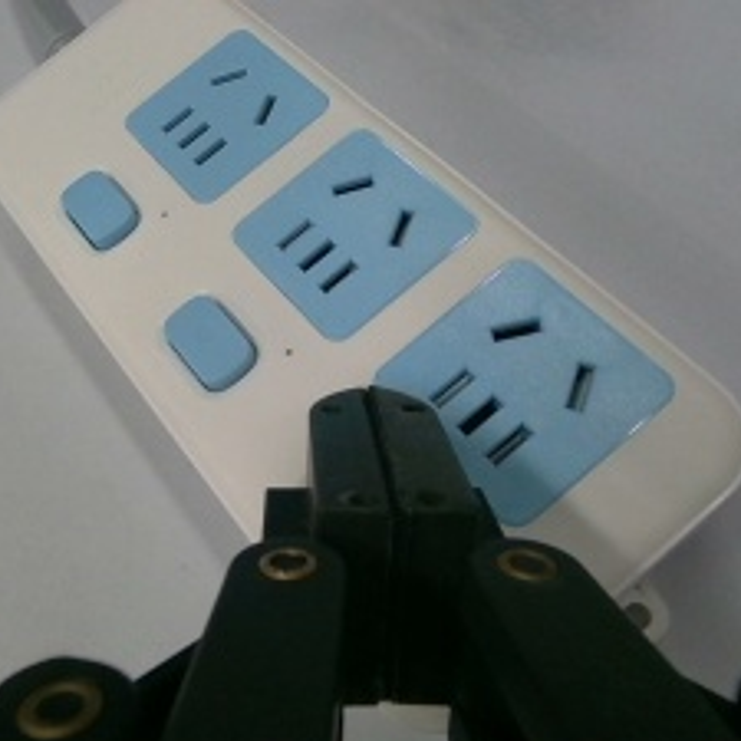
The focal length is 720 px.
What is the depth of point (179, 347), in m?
0.13
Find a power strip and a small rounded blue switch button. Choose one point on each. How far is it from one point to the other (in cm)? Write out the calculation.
Power strip: at (284, 265), depth ≈ 13.1 cm
Small rounded blue switch button: at (100, 209), depth ≈ 14.5 cm
Offset in the image plane ≈ 4.0 cm
Depth offset = 14.5 − 13.1 = 1.4 cm
Total distance = √(offset in the image plane² + depth offset²) = √(4.0² + 1.4²) = 4.2 cm
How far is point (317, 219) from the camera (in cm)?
13.3
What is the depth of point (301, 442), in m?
0.12
